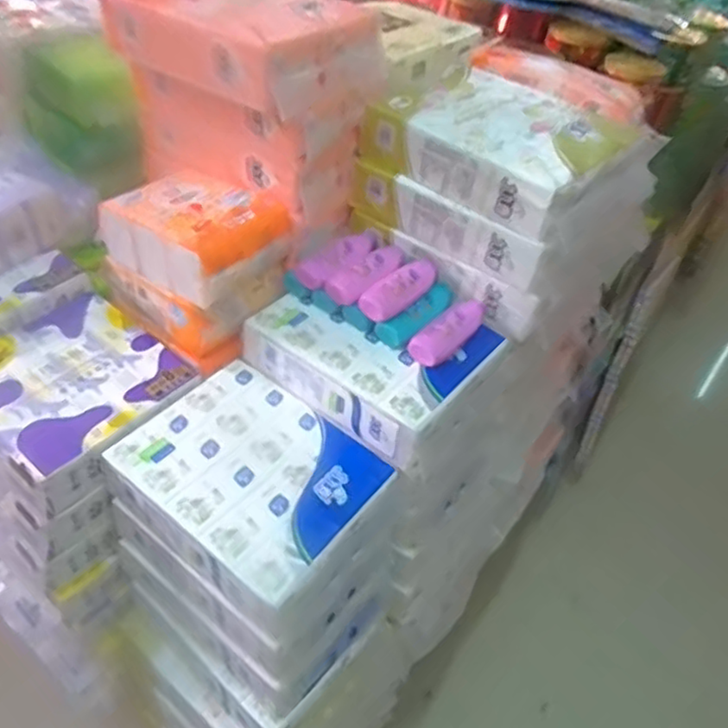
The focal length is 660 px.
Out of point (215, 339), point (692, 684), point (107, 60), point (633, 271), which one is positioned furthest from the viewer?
point (692, 684)

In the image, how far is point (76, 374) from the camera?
969 millimetres

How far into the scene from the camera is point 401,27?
1201 mm

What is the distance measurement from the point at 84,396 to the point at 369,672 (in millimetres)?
634

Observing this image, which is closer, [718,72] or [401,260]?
[401,260]

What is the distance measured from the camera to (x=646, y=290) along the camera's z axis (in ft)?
5.422

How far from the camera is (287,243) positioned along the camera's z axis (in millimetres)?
1043

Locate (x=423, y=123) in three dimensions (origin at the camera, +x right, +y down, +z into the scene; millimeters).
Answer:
(91, -370, 992)

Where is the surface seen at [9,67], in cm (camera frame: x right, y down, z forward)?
(-70.4, -58.7, 123.2)

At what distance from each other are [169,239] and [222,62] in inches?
10.28

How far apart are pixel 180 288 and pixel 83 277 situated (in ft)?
0.762

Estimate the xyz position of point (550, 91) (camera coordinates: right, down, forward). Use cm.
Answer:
(32.9, -48.3, 114.6)

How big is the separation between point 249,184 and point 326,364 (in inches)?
13.22

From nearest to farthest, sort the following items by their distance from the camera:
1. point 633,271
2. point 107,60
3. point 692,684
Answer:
point 107,60 → point 633,271 → point 692,684

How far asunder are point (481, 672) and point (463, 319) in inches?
50.56

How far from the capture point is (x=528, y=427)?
50.30 inches

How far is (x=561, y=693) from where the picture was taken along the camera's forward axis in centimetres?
182.5

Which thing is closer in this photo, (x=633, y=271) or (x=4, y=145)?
(x=4, y=145)

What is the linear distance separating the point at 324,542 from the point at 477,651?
1.265 m

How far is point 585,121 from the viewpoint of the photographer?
42.47 inches

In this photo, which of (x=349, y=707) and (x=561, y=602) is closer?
(x=349, y=707)

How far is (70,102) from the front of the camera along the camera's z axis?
1255 mm

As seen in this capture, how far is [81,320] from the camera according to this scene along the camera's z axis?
1056 mm
